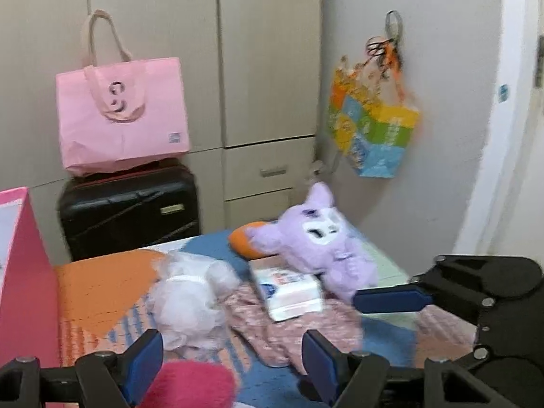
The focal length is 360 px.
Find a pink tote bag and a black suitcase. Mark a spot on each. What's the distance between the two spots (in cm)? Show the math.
Pink tote bag: at (122, 114), depth ≈ 79.0 cm
Black suitcase: at (128, 211), depth ≈ 81.8 cm
Gap in the image plane ≈ 23.7 cm
Depth gap = 81.8 - 79.0 = 2.8 cm
Total distance = √(gap in the image plane² + depth gap²) = √(23.7² + 2.8²) = 23.9 cm
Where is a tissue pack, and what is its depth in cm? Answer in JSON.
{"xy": [289, 287], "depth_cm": 26.6}
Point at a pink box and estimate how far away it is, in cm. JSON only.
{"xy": [24, 273], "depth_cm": 21.2}
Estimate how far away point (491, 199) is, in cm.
62.7
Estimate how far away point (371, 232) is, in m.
1.018
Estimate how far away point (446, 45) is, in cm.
56.1
